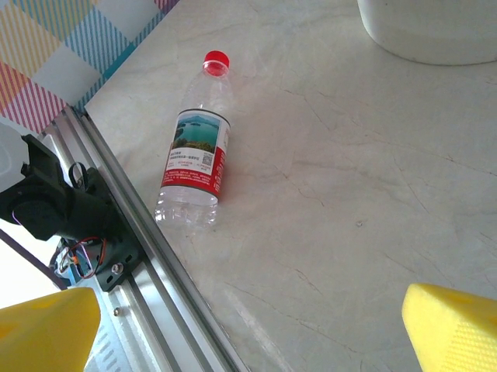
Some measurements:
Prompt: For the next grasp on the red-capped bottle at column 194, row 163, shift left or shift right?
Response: left

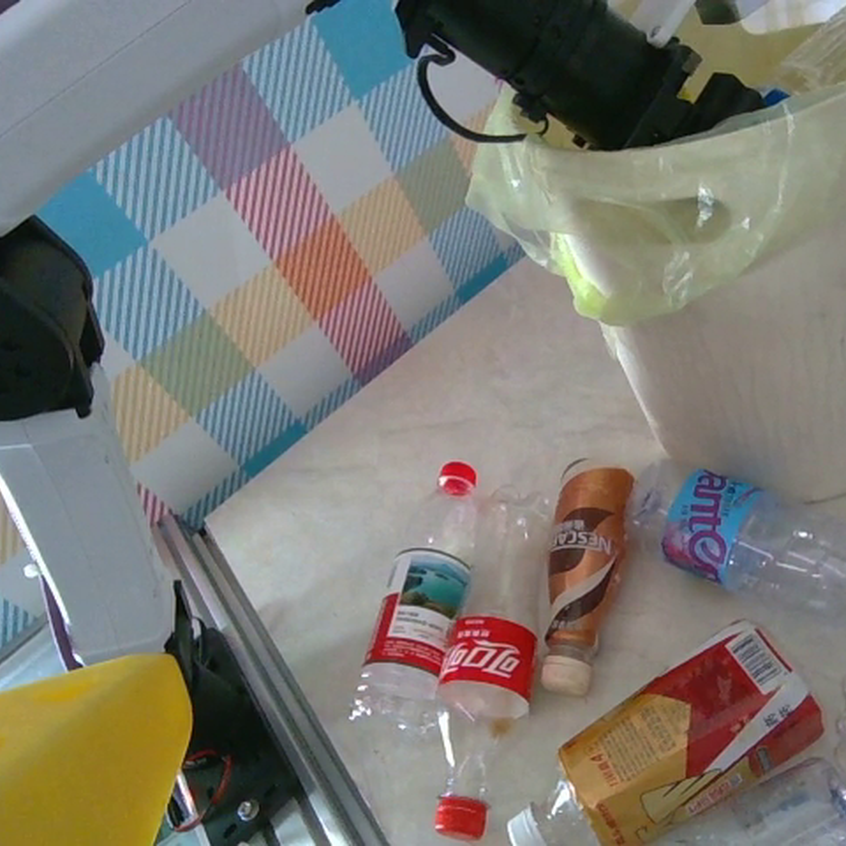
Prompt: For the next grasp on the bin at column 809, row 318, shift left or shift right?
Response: right

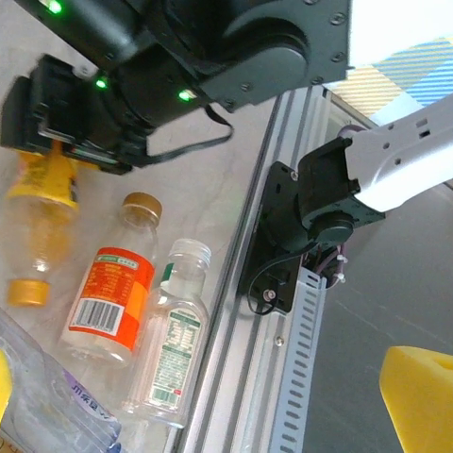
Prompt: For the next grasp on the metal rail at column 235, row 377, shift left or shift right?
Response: right

